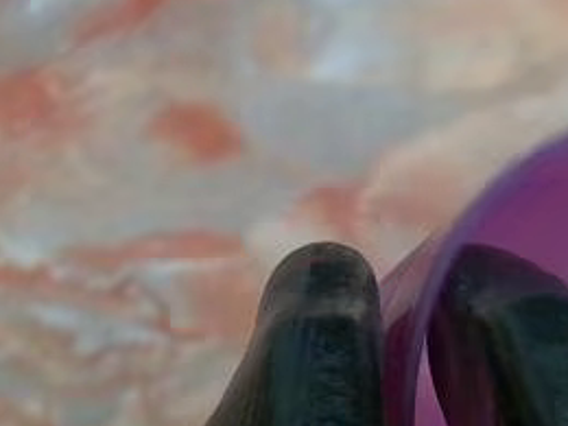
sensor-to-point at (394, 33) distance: 27.6 cm
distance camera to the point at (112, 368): 20.1 cm
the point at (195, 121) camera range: 25.1 cm
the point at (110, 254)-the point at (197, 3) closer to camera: the point at (110, 254)
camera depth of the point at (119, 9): 28.3 cm
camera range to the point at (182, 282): 21.6 cm
